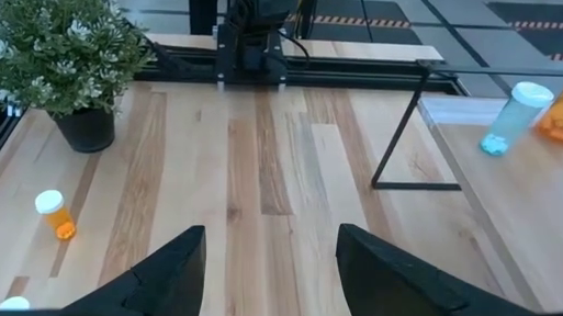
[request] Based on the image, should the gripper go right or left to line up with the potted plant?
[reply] Left.
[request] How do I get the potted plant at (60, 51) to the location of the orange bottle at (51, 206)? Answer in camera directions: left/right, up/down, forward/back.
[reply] Left: 0.4 inches, down: 6.3 inches, back: 0.0 inches.
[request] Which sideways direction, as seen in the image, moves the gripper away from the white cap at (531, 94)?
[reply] Left.
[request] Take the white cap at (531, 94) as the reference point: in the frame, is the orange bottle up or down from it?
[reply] Down.
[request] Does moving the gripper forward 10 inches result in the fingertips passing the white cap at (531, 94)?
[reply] Yes.
